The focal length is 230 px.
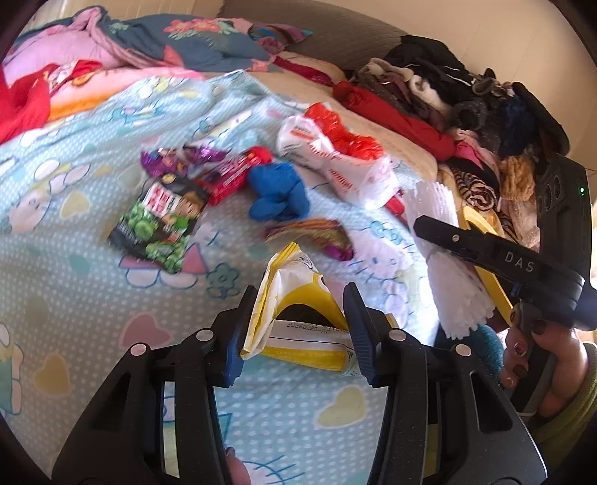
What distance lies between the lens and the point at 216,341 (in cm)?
7.4

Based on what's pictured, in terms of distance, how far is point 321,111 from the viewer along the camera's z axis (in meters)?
0.322

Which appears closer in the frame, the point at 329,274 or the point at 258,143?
the point at 329,274

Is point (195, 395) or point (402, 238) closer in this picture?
point (195, 395)

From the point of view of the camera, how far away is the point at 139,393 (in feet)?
0.142

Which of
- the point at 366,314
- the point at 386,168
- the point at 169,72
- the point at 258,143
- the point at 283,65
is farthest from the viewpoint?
the point at 283,65

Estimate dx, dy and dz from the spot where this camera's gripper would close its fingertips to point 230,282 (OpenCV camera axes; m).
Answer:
(-0.044, -0.005, 0.012)

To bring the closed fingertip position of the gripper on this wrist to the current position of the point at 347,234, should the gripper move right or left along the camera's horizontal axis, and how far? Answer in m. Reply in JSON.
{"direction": "right", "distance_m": 0.041}

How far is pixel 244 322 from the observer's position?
0.285 ft

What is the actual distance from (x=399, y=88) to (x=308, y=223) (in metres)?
0.926

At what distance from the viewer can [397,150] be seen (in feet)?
1.882

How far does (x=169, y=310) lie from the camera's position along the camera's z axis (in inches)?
4.67

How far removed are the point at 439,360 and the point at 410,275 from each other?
0.531ft

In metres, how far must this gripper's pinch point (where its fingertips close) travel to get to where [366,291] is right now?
0.075

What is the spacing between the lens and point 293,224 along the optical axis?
18.1cm

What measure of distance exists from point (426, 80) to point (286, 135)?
0.932m

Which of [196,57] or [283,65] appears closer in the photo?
[196,57]

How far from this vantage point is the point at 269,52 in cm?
88.9

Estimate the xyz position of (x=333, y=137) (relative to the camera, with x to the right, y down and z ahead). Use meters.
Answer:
(0.053, -0.150, 0.317)

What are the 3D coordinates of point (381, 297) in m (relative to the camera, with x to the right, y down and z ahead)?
(0.069, 0.050, 0.178)

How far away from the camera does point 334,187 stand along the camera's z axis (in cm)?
26.0

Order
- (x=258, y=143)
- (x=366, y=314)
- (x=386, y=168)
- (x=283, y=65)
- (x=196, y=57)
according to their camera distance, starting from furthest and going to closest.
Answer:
(x=283, y=65), (x=196, y=57), (x=258, y=143), (x=386, y=168), (x=366, y=314)

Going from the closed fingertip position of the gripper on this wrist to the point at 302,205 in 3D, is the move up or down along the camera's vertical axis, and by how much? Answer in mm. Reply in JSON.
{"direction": "up", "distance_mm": 63}

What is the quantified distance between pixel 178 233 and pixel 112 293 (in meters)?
0.062

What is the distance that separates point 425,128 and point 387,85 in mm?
229

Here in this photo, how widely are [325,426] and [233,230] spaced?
155 mm

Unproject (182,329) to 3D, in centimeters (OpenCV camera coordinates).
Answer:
(-6.8, 5.4, 11.5)
